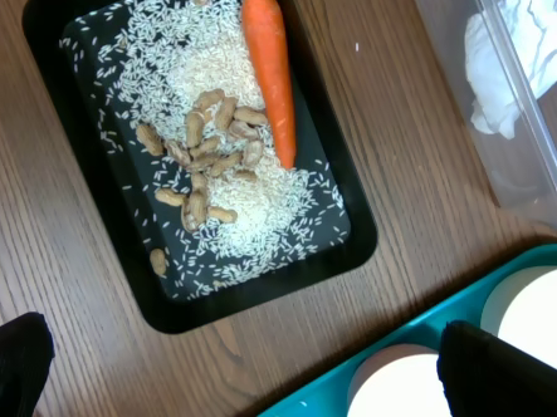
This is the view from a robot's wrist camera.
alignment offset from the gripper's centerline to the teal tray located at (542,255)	right: 24.7cm and down: 12.4cm
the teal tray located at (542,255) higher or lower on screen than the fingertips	higher
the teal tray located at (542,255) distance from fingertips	34.6cm
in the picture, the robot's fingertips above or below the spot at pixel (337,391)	above
